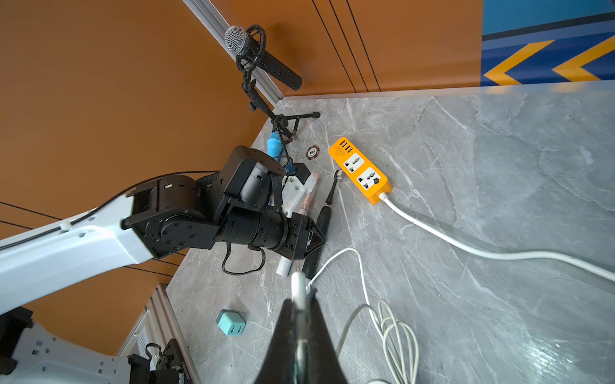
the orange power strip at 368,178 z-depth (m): 0.398
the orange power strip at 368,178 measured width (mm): 49
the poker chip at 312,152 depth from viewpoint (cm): 55.8
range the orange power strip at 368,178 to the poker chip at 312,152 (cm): 19.8
